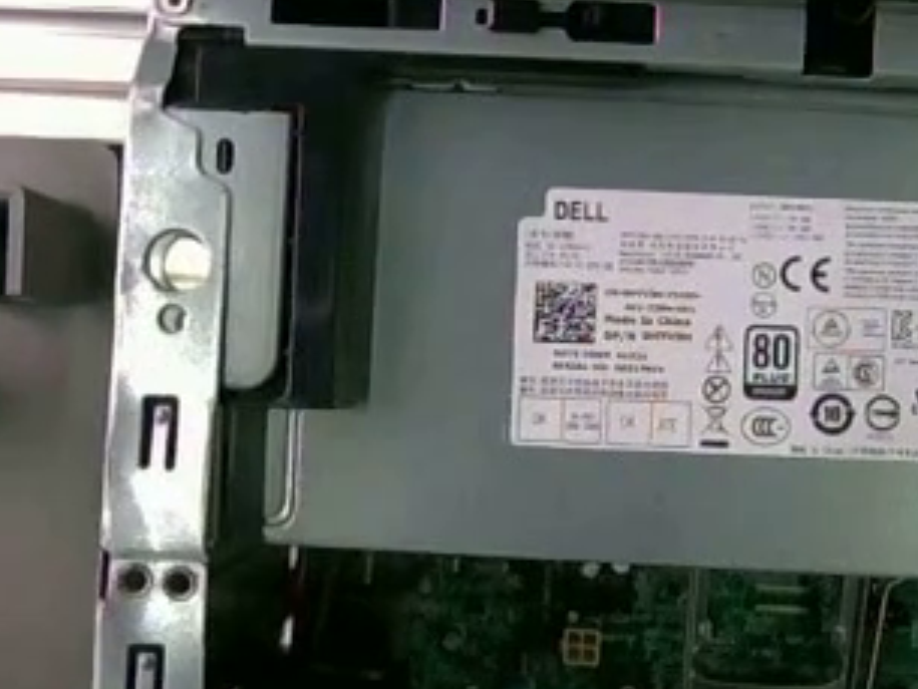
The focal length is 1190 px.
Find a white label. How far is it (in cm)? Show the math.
Pixel: (708, 326)
Edge pixels: (746, 456), (757, 198)
Size in the image = sqrt((757 - 746)^2 + (456 - 198)^2) = 258 px
True size ≈ 4.2 cm
Depth = focal length * true size / size in the image = 1190 * 4.2 / 258 = 19.4 cm
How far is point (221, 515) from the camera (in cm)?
18.5
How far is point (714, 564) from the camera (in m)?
0.20
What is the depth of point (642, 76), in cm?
19.3
